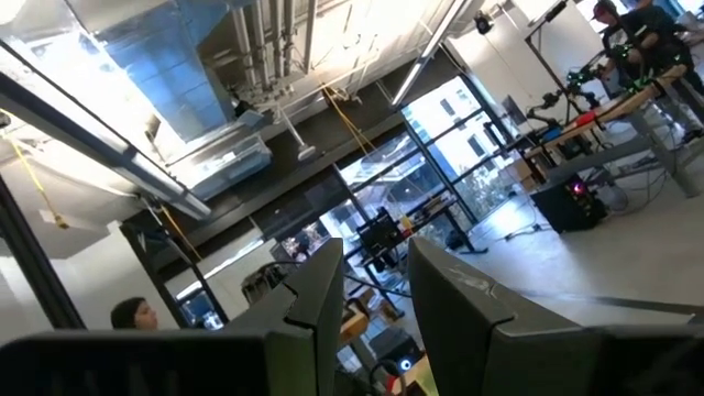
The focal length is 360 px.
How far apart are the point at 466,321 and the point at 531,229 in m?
4.707

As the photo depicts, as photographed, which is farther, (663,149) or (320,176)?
(320,176)

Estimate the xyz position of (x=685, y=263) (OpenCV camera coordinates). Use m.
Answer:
(2.009, 0.409, 2.123)

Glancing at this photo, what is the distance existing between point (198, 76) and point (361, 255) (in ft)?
9.854

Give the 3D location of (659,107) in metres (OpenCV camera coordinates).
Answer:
(2.745, -0.779, 3.145)

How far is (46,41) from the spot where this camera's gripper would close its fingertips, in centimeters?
205.0

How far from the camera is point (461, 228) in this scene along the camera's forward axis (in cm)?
478.9

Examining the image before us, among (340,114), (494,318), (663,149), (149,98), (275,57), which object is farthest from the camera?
(340,114)

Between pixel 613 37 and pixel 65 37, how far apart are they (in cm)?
412.5

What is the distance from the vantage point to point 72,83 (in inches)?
70.57

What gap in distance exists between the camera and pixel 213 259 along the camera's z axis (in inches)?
187.58

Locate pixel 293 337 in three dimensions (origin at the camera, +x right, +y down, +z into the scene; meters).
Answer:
(-0.008, 0.019, 0.049)

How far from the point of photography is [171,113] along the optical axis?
2.662 metres

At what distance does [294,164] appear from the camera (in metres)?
4.904

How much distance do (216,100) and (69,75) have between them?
1.202 meters

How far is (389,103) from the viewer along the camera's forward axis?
16.581ft

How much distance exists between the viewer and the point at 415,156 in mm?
4931

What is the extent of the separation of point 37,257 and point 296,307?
34.56 inches

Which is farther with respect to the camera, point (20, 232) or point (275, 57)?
point (275, 57)

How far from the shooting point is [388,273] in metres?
4.608

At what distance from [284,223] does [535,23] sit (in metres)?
3.869

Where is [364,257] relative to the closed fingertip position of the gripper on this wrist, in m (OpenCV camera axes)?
(0.176, 0.782, 4.482)

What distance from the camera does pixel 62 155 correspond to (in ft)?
9.409

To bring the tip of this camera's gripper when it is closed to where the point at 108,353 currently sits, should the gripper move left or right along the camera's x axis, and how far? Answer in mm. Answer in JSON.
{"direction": "left", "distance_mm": 33}

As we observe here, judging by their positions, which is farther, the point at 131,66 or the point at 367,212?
the point at 367,212

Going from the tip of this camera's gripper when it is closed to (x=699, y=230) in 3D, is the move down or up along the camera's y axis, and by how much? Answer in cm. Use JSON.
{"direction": "down", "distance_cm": 21.4}

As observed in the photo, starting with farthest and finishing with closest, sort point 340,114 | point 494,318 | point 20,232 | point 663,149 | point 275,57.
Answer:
point 340,114
point 275,57
point 663,149
point 20,232
point 494,318
